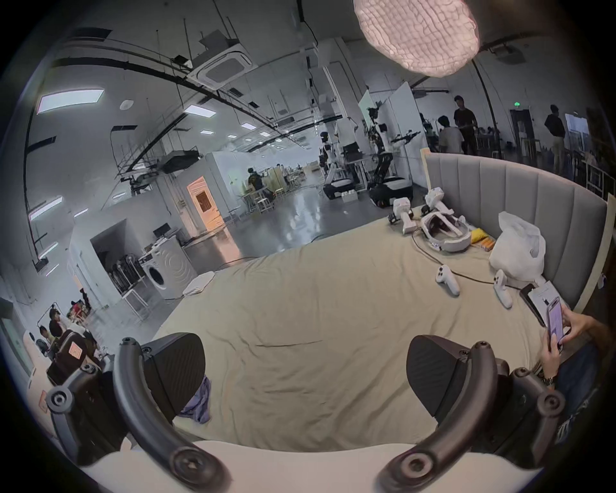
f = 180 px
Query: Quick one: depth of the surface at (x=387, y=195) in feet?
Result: 8.0 feet
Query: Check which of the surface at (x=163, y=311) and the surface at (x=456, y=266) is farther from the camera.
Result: the surface at (x=163, y=311)
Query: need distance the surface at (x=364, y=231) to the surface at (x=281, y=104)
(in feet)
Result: 25.8 feet
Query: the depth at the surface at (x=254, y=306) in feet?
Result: 2.6 feet
